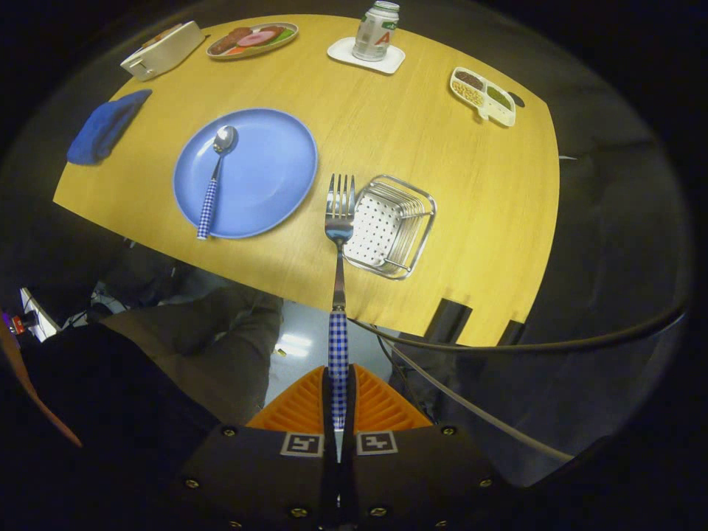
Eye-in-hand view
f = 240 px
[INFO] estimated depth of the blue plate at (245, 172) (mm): 287
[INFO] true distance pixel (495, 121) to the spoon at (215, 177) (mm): 515
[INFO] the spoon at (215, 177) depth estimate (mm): 267
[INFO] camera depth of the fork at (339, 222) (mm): 209
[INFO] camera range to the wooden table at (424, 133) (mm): 322
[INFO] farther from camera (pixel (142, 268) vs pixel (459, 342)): pixel (142, 268)
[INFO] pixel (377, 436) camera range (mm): 62
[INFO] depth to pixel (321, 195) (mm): 314
